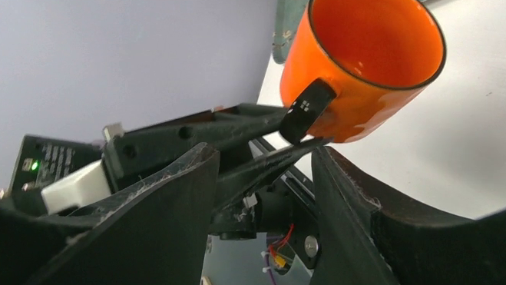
The true length of the handle located at column 309, row 105, not its pixel size, is 3.9 cm.
The breadth of the handle located at column 309, row 105 is about 1.5 cm.
In terms of distance to the camera, between the handle located at column 309, row 105 and the mug located at column 368, row 51 the larger belongs to the mug.
